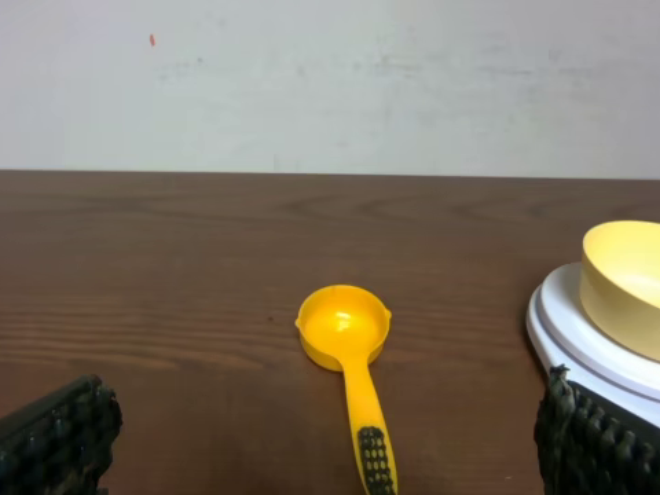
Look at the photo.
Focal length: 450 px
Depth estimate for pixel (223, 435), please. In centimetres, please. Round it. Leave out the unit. 27
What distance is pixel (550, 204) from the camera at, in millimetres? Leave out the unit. 546
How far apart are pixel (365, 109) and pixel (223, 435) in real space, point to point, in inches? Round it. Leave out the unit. 17
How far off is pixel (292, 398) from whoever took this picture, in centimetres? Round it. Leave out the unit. 30
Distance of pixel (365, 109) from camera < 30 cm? no
